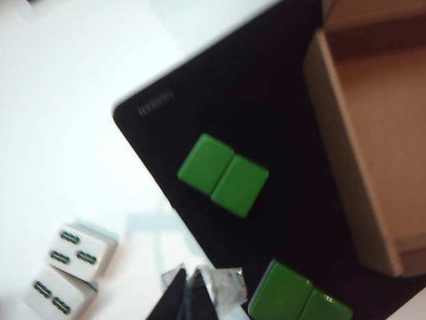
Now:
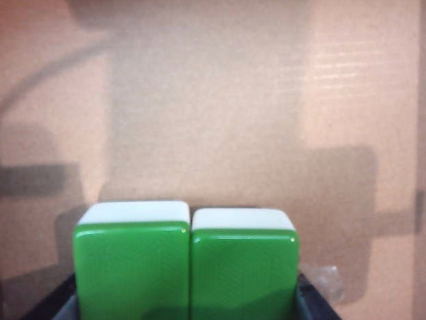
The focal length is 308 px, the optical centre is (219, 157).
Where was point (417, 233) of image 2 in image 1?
out of view
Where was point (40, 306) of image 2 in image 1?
on the gripper
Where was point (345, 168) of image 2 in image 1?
out of view
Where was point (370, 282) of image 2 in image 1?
out of view
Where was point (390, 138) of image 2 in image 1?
out of view
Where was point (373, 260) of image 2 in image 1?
out of view
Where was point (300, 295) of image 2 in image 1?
on the gripper
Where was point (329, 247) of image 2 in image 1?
out of view
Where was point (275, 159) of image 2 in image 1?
out of view
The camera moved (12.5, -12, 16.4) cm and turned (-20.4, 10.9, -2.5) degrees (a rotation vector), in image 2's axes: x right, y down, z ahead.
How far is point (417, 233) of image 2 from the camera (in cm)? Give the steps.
In image 1: out of view, so can't triangulate
Depth by eye ≈ 13.0 cm
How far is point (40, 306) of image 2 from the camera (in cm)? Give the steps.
In image 1: it moves with the camera, so can't triangulate
Depth by eye ≈ 7.8 cm
